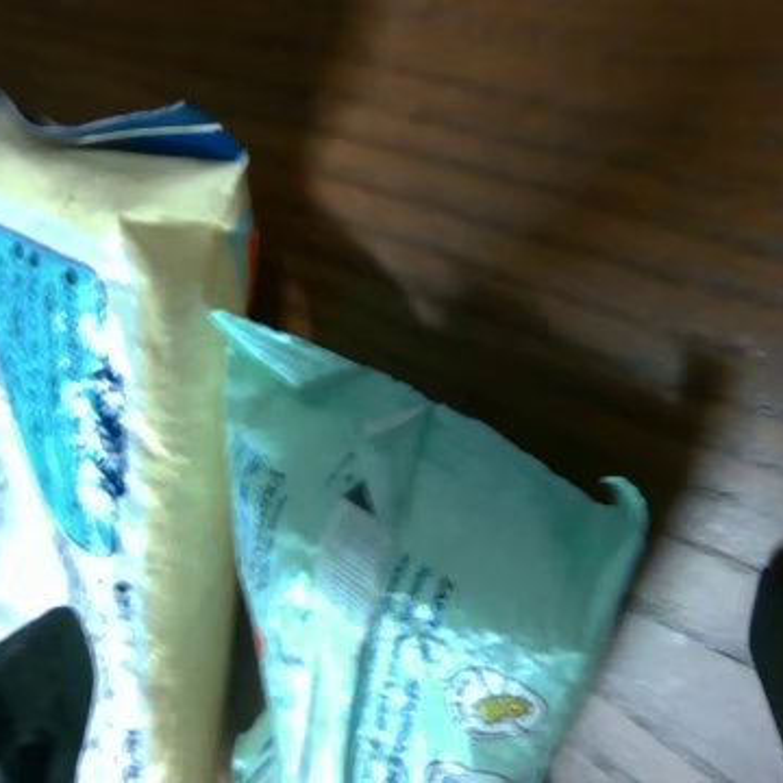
what sideways move puts the gripper in line with the packet at (436,564), in cm?

0.5 centimetres right

How much up-down offset separates the packet at (436,564) from the TCP's approach line in the tool frame, in cm?

1.1 centimetres up

